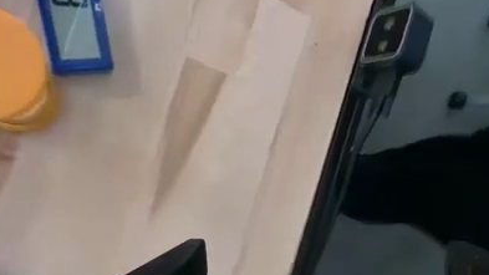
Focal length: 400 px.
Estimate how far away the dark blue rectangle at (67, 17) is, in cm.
22.3
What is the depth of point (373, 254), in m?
1.467
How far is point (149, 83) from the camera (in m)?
0.273
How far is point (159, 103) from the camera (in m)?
0.278
